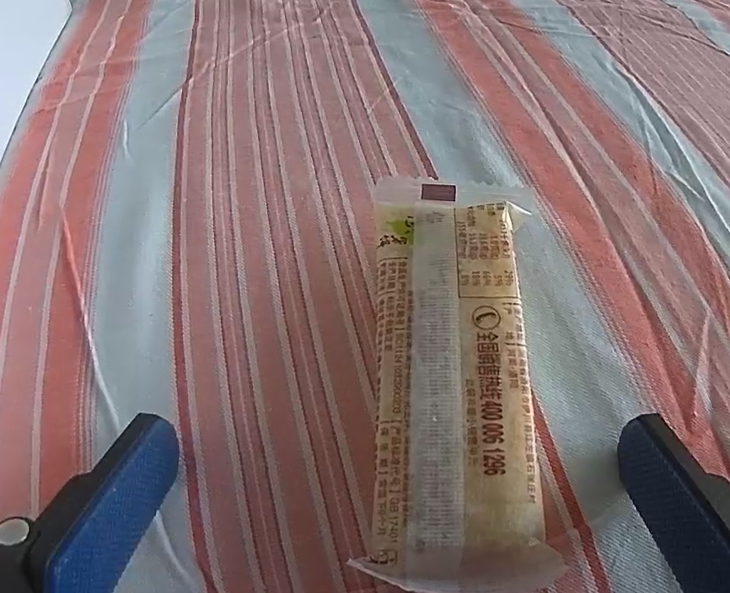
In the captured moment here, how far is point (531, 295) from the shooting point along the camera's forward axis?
5.38 inches

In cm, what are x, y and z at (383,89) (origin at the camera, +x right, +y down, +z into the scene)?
(0.6, -8.0, 19.0)

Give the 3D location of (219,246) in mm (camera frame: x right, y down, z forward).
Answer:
(-44, -15, 151)

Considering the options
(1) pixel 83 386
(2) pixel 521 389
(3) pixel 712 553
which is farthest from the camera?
(1) pixel 83 386

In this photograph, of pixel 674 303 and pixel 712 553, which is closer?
pixel 712 553

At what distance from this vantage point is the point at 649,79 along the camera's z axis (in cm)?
19.5

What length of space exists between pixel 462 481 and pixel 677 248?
0.346ft

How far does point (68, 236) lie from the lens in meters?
0.16

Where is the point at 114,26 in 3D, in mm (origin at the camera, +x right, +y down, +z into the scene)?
(-148, -153, 246)

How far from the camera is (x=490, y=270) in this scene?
0.12 metres

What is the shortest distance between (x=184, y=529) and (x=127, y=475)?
0.03 metres

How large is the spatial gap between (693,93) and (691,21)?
0.09 metres

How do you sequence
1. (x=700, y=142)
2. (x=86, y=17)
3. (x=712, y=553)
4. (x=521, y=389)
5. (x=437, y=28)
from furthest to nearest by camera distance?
(x=86, y=17) > (x=437, y=28) > (x=700, y=142) > (x=521, y=389) > (x=712, y=553)

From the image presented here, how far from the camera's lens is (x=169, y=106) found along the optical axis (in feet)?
0.64

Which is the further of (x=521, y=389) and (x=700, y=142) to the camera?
(x=700, y=142)

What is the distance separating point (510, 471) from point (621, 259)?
0.08m

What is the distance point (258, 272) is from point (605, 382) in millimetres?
98

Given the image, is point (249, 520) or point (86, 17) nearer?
point (249, 520)

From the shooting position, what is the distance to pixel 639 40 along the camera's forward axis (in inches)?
8.45

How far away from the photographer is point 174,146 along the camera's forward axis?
0.585 feet

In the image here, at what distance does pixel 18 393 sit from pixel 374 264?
0.11 m

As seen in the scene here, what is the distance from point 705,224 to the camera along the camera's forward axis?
14.8cm

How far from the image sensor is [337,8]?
0.764 ft
